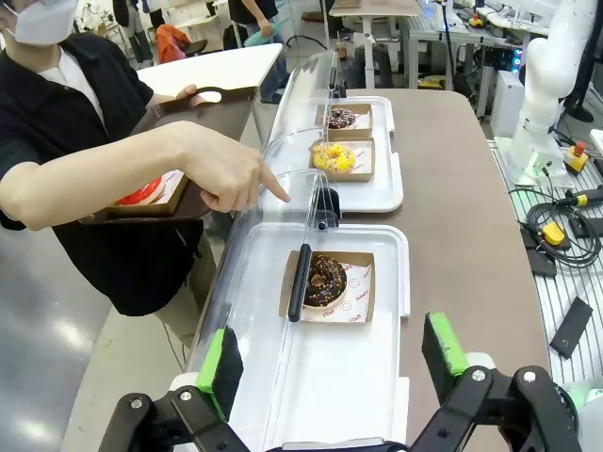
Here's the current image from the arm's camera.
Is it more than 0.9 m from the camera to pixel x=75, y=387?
Yes
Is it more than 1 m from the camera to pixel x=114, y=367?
Yes
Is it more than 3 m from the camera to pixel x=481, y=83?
No
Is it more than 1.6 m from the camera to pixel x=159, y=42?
Yes
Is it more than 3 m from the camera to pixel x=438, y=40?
No
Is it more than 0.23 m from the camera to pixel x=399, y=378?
Yes
